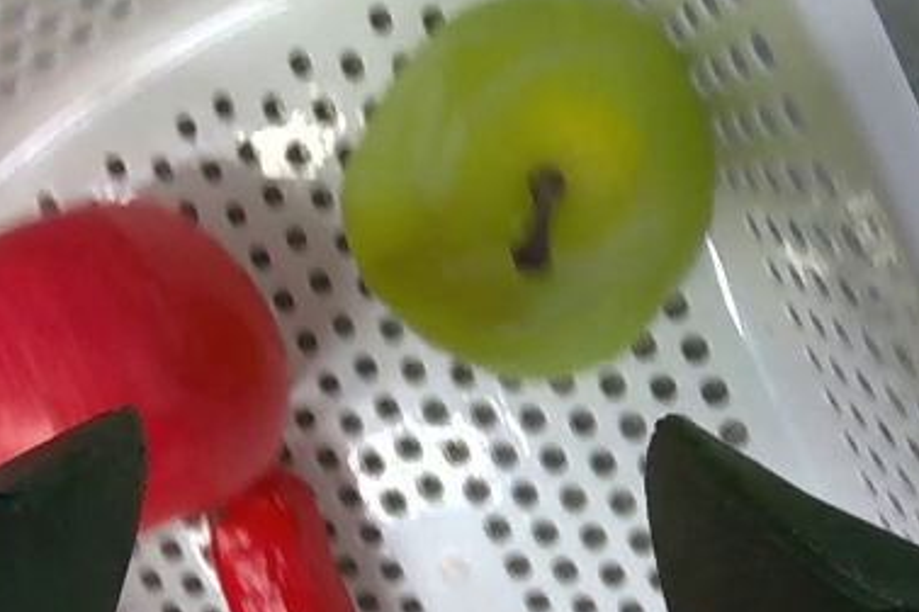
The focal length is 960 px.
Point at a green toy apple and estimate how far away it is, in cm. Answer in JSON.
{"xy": [492, 197], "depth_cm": 15.6}
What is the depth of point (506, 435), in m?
0.241
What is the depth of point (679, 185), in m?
0.165
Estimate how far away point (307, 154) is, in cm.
22.9
